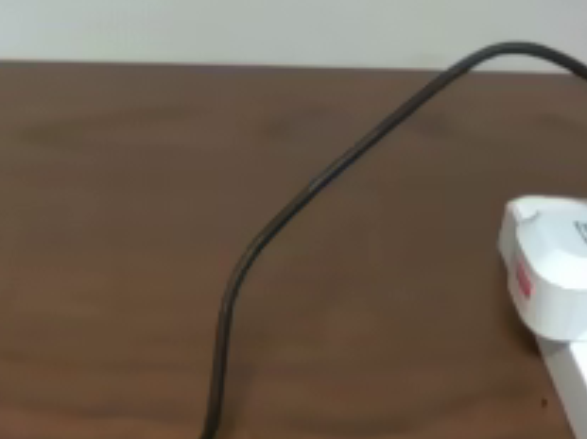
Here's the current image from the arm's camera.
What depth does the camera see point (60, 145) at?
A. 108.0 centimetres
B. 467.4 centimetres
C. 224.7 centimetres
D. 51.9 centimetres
D
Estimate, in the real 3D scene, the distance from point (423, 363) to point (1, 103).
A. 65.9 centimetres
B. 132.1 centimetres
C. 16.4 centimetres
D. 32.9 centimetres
D
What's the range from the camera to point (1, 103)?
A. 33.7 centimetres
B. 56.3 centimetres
B
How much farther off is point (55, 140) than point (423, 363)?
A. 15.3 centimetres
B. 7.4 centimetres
A
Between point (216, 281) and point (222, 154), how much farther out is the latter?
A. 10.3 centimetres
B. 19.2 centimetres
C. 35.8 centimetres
A
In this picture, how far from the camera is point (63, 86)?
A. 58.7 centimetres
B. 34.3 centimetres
A
